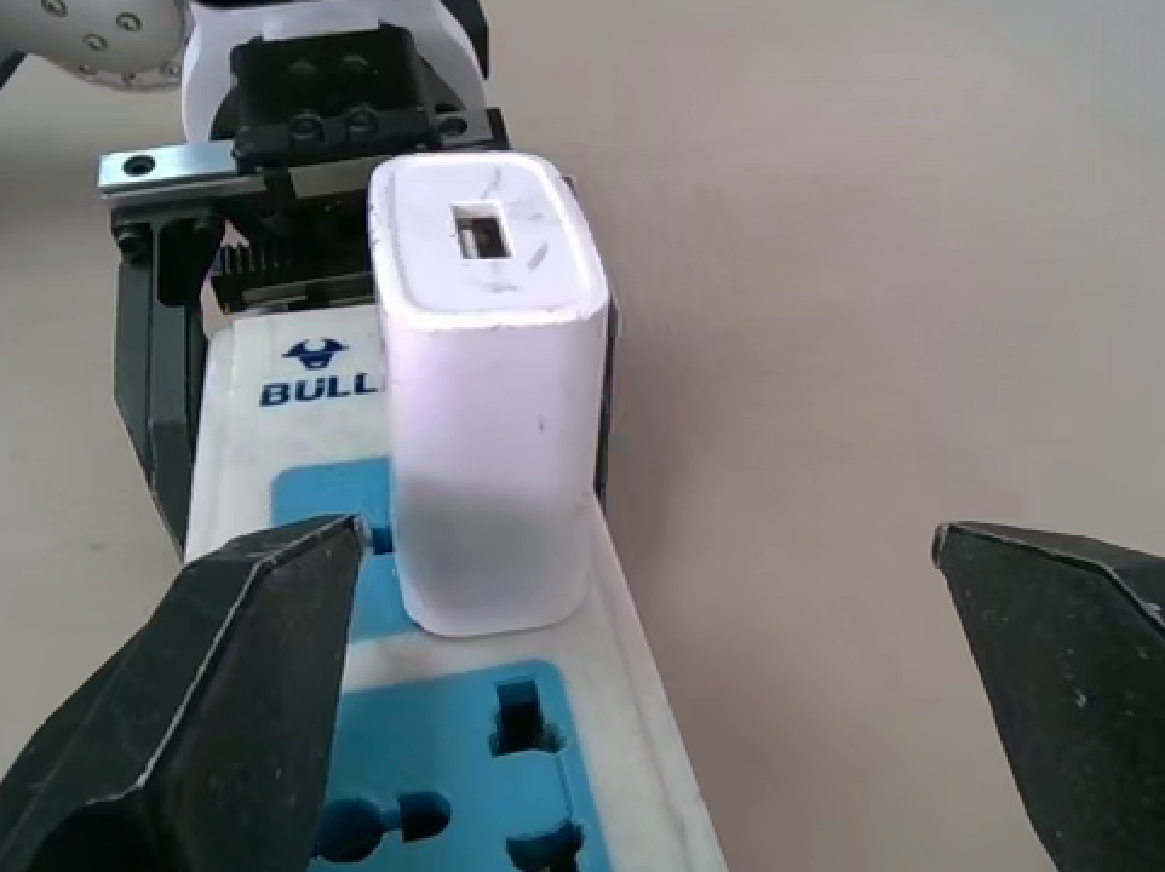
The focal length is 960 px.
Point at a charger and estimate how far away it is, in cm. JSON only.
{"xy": [495, 393], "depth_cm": 10.8}
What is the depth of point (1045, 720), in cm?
8.1
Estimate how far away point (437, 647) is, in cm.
12.5
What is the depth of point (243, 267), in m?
0.201
